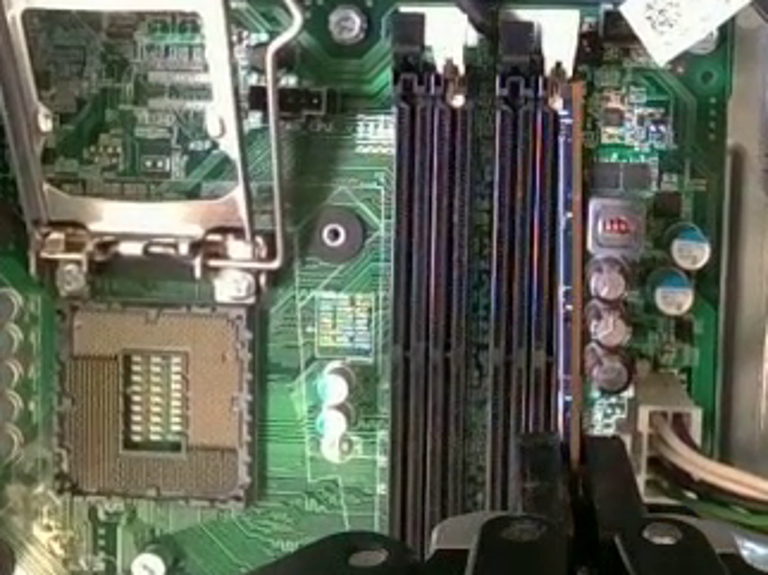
1. Would a ruler show the processor socket as wider than 90 mm?
No
2. Compute the norm of the vector from the processor socket at pixel (149, 402) to the ram at pixel (568, 282).
93 mm
